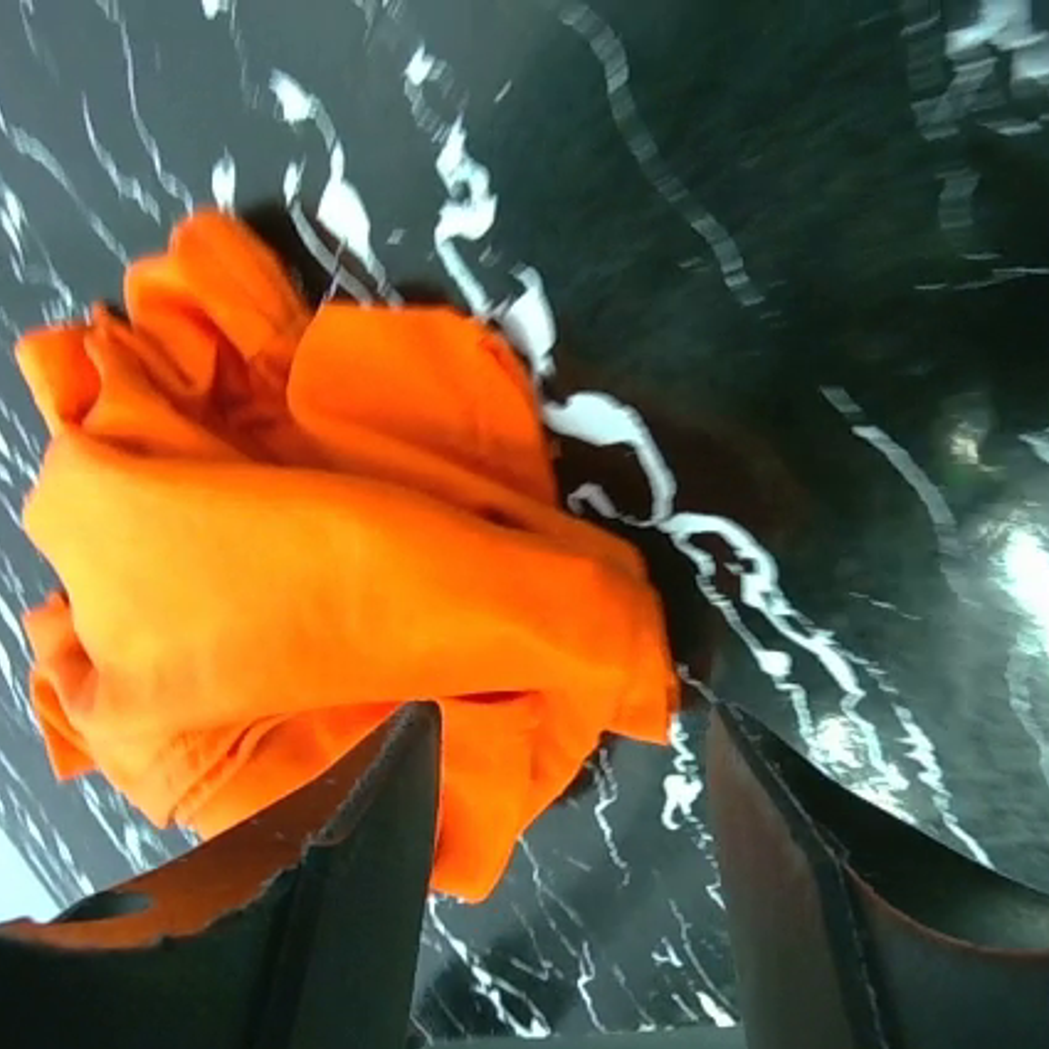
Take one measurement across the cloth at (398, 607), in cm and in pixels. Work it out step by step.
Real span ~ 17.6 cm
Endpoints: (46, 456), (668, 723)
Span in pixels = sqrt((668 - 46)**2 + (723 - 456)**2) = 677 px
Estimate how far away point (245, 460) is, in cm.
24.1
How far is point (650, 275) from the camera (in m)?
0.20
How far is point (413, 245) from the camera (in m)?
0.24
